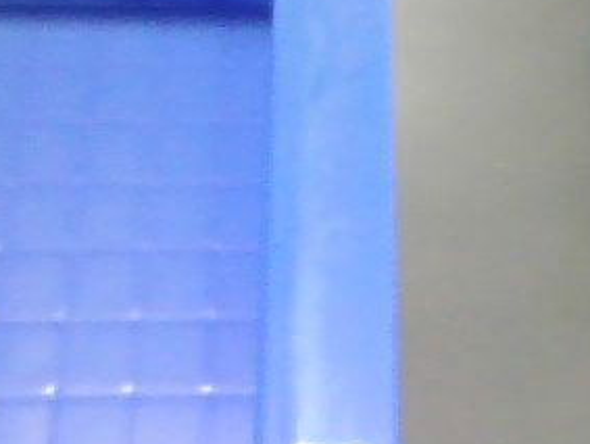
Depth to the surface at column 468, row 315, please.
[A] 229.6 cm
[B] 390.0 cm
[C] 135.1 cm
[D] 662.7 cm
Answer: C
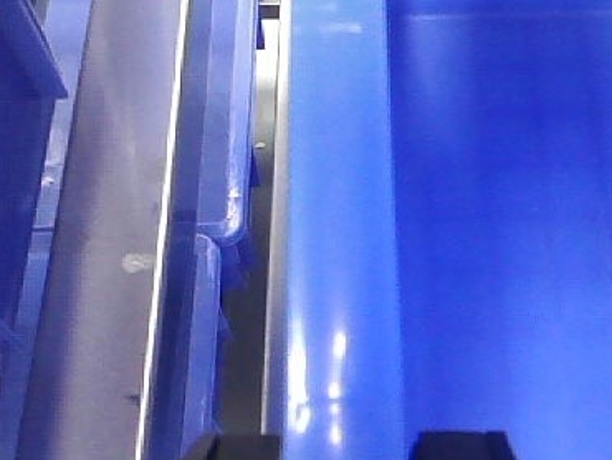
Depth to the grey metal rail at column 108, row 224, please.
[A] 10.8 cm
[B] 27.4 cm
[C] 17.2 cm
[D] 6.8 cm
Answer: B
